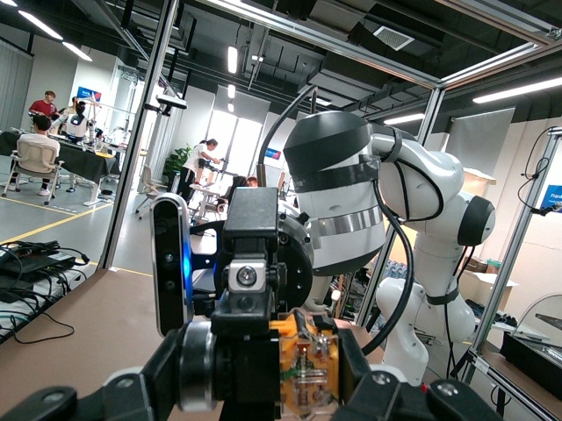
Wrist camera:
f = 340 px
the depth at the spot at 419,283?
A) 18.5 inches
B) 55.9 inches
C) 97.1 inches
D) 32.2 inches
D
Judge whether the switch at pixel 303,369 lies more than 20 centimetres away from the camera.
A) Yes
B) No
B
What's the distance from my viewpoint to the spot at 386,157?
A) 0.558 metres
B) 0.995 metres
A
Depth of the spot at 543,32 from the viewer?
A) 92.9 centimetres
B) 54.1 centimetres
A
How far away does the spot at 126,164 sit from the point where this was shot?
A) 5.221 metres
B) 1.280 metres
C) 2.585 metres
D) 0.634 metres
B
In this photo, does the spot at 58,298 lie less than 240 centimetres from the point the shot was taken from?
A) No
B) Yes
B
